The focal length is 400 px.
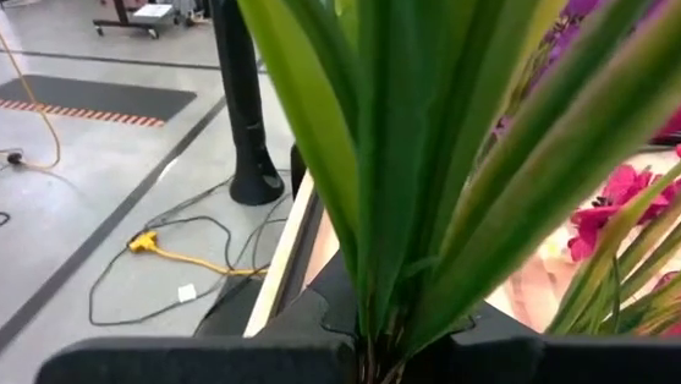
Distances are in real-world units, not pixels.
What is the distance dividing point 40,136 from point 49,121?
166 mm

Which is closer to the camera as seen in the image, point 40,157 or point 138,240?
point 138,240

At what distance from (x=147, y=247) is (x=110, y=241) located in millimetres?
185

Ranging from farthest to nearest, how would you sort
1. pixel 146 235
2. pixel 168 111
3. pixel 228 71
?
pixel 168 111, pixel 146 235, pixel 228 71

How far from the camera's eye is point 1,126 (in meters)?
2.335

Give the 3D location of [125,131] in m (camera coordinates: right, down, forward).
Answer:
(-1.265, -0.356, 2.304)

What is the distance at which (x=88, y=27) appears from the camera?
145.50 inches

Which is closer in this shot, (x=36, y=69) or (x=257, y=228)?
(x=257, y=228)

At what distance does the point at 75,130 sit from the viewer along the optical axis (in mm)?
2311

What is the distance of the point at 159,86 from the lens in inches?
108.87

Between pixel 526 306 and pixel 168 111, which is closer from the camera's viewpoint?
pixel 526 306

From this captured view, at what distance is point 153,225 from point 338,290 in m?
1.837

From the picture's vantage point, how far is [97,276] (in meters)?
1.501

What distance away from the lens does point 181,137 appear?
226.0cm

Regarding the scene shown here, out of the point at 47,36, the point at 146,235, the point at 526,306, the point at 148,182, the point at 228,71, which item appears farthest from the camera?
the point at 47,36

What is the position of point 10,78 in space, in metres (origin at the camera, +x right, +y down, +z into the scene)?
(-2.408, -0.825, 2.832)

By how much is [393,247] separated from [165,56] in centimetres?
359.3

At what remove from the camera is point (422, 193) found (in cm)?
6.7

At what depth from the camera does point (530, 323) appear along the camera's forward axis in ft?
1.316

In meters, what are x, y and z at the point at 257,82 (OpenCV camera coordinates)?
(-0.326, -0.430, 1.547)

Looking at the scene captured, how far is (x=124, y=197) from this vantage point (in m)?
1.852

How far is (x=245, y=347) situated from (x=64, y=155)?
101.00 inches

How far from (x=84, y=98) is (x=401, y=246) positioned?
10.330 feet
